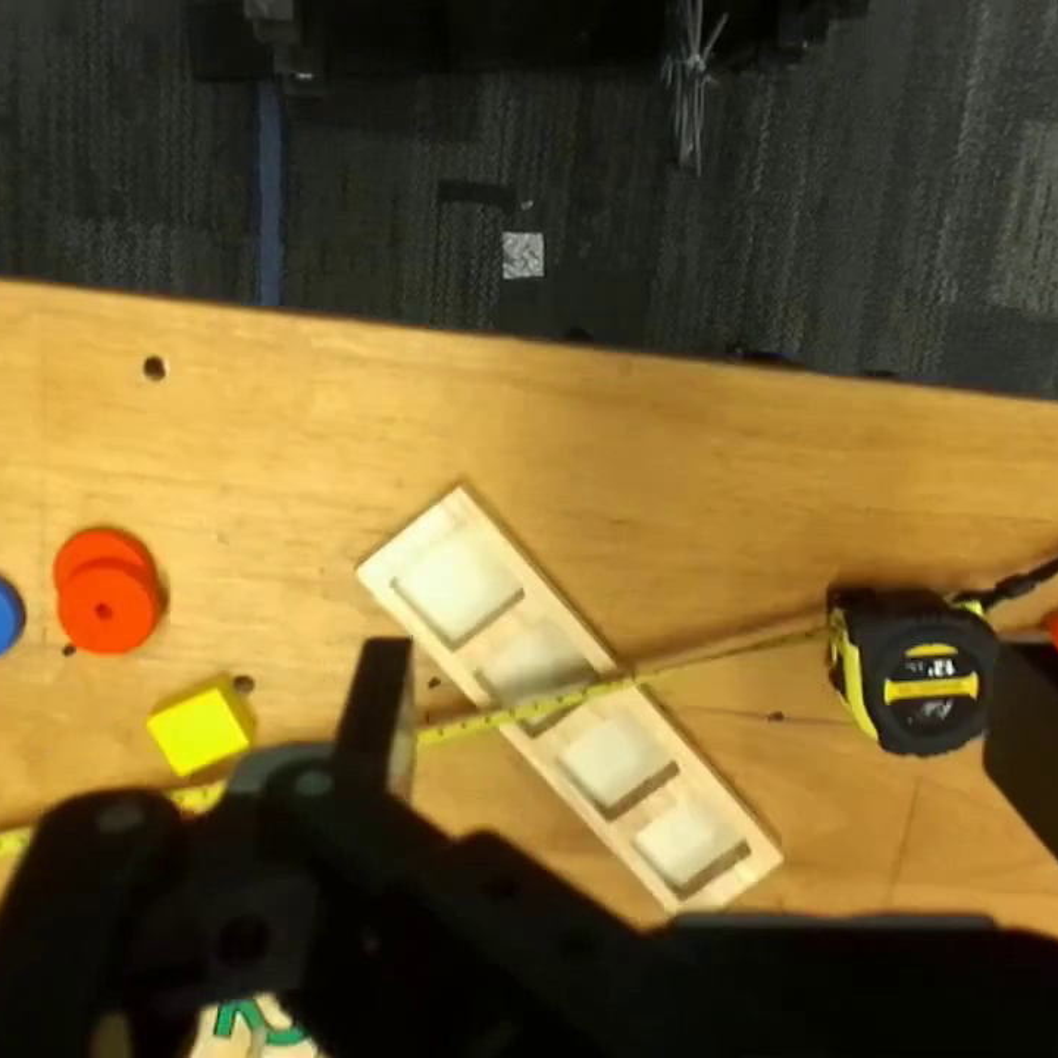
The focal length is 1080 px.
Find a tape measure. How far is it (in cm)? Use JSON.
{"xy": [914, 644], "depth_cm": 40.7}
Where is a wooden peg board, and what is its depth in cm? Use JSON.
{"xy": [450, 578], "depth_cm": 42.5}
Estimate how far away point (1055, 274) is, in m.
1.297
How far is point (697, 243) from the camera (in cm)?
126.6
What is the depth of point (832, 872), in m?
0.476
